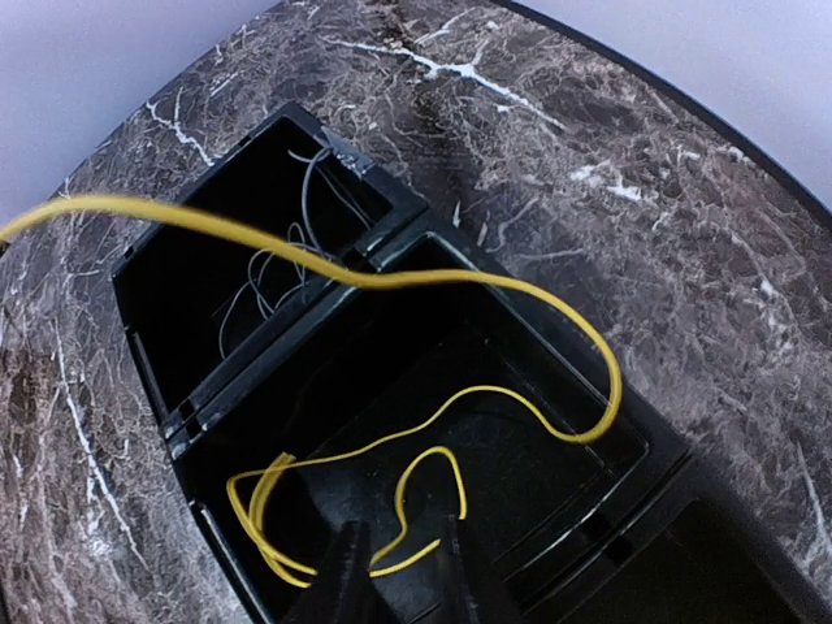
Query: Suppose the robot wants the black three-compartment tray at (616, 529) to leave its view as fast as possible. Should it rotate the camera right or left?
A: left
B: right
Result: A: left
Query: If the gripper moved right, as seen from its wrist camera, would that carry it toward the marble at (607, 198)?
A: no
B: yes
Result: B: yes
